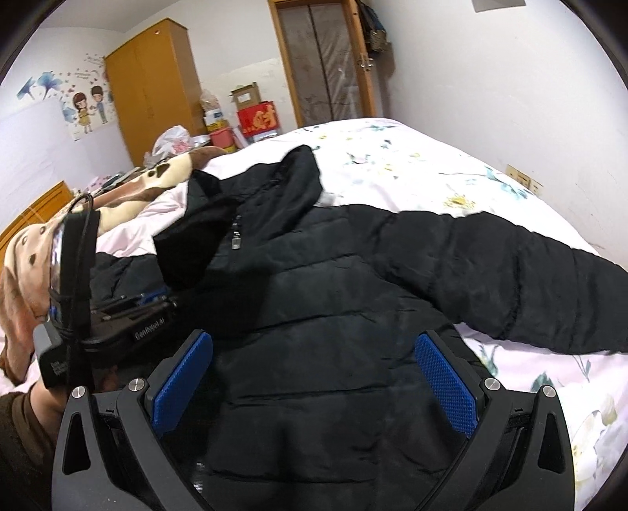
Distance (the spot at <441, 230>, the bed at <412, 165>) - 0.26m.
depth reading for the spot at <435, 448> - 0.11m.
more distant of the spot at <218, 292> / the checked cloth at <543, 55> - Not in view.
